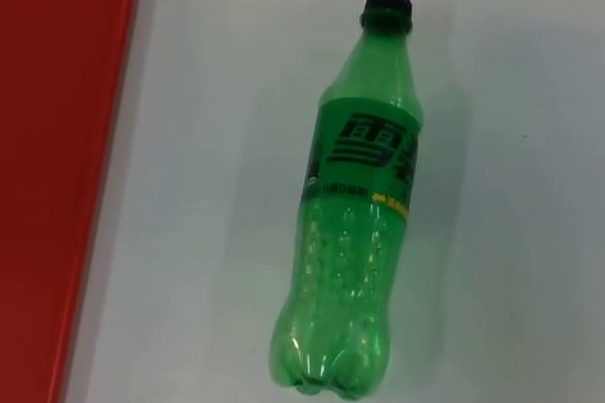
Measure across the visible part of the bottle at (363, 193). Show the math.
Actual size: about 5.6 cm
Edges: (305, 185), (408, 200)
Size in the image = sqrt((408 - 305)^2 + (200 - 185)^2) = 104 px
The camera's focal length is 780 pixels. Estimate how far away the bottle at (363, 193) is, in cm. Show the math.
Distance from the camera = focal length * actual size / size in the image = 780 * 5.6 / 104 = 42.0 cm
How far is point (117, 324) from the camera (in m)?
0.458
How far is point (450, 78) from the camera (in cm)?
49.6
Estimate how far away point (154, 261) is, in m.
0.469
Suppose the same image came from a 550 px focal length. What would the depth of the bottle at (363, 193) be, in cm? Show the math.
Distance from the camera = focal length * actual size / size in the image = 550 * 5.6 / 104 = 29.6 cm
